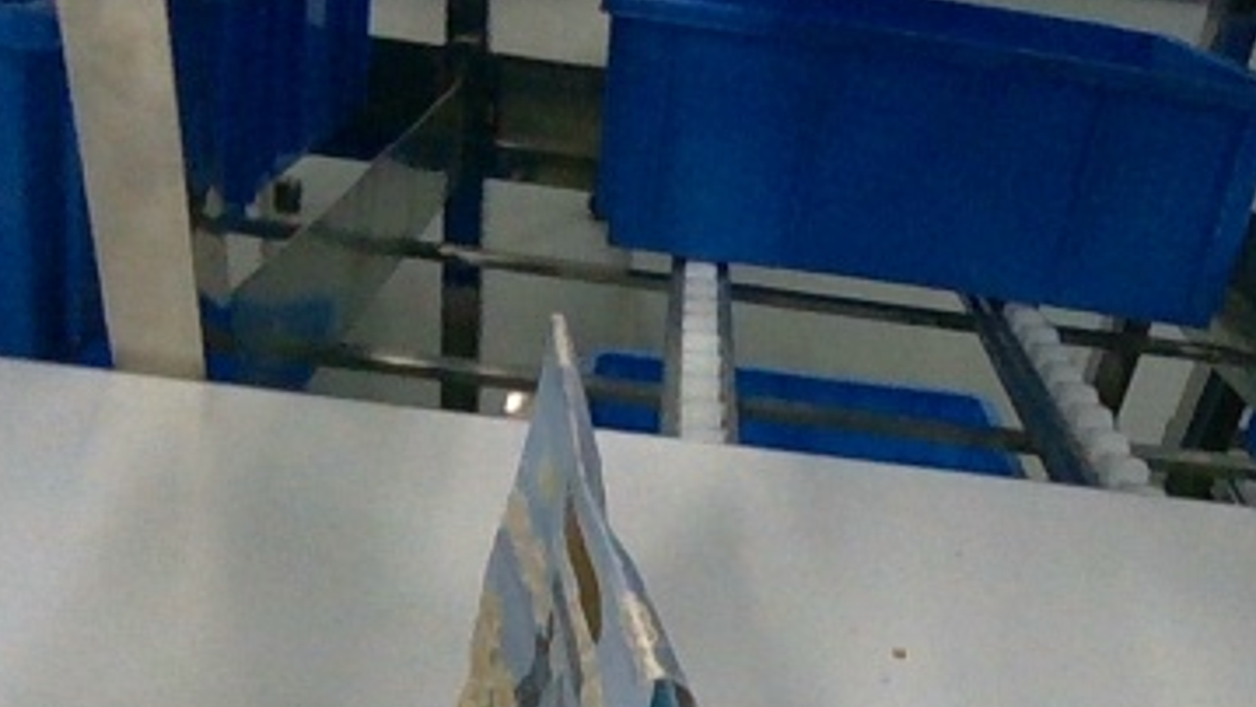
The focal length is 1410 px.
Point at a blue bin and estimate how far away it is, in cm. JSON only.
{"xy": [792, 120], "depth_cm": 93.3}
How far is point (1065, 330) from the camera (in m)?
0.952
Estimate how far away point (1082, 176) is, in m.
0.946
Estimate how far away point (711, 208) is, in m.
0.962
